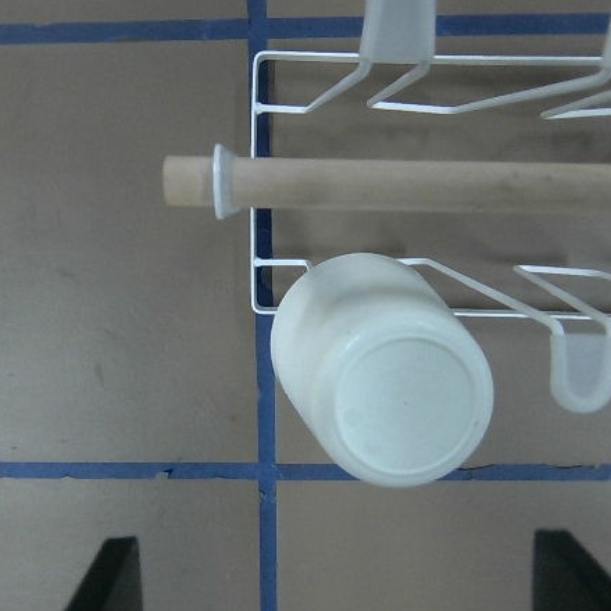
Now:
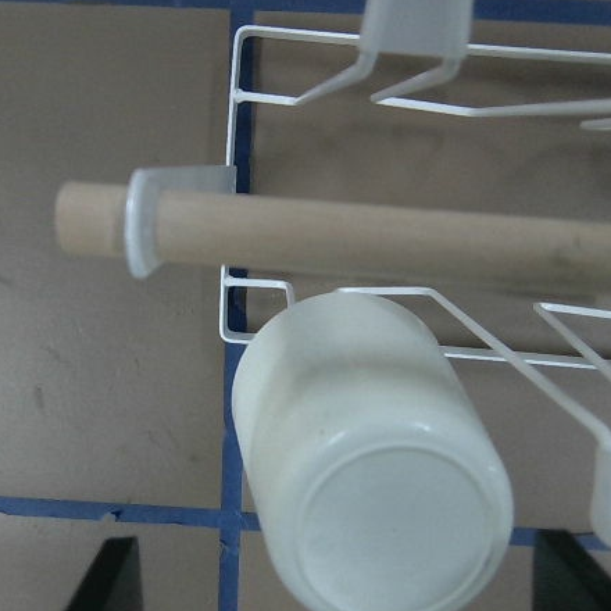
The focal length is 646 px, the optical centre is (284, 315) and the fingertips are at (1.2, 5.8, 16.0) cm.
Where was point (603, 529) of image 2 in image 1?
[559, 393]
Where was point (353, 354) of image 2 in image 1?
[367, 287]
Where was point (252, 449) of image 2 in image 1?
[293, 364]
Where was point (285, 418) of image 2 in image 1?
[319, 331]
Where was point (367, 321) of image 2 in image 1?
[376, 266]
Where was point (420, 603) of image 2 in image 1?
[428, 459]
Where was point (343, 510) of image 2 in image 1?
[367, 389]
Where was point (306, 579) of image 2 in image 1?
[343, 443]
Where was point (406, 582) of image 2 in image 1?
[416, 443]
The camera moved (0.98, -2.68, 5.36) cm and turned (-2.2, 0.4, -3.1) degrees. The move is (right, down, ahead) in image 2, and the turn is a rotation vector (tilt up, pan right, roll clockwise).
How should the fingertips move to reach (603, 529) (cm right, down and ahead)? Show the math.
In image 1: (559, 393)
Lens distortion: small
With the camera's turn undone = (559, 393) rotated by (2.2, -0.4, 3.1) degrees = (549, 382)
Parallax in y = 382 - 529 = -147 px
Pixels from centre = 382 - 315 = 67 px
Depth = (focal length * move down - pixels from centre * move ahead) / parallax = (646 * (-2.68) - 67 * 5.36) / (-147) = (-1731.28 - 359.12) / (-147) = -2090.4 / (-147) = 14.2 cm
Right of the camera = (x - centre x) * depth / focal length = (603 - 284) * 14.2 / 646 = 7.0 cm
Down from the camera = (y - centre y) * depth / focal length = (529 - 315) * 14.2 / 646 = 4.7 cm
Offset = (right, down, depth) - fingertips = (7.0, 4.7, 14.2) - (1.2, 5.8, 16.0) = (5.8, -1.1, -1.8) cm
Between the fingers? no
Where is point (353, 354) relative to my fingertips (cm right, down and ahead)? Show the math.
In image 1: (367, 287)
Lens distortion: small
With the camera's turn undone = (367, 287) rotated by (2.2, -0.4, 3.1) degrees = (365, 267)
Parallax in y = 267 - 354 = -87 px
Pixels from centre = 267 - 315 = -48 px
Depth = (focal length * move down - pixels from centre * move ahead) / parallax = (646 * (-2.68) - (-48) * 5.36) / (-87) = (-1731.28 - (-257.28)) / (-87) = -1474 / (-87) = 16.9 cm
Right of the camera = (x - centre x) * depth / focal length = (353 - 284) * 16.9 / 646 = 1.8 cm
Down from the camera = (y - centre y) * depth / focal length = (354 - 315) * 16.9 / 646 = 1.0 cm
Offset = (right, down, depth) - fingertips = (1.8, 1.0, 16.9) - (1.2, 5.8, 16.0) = (0.6, -4.8, 0.9) cm
Between the fingers? no
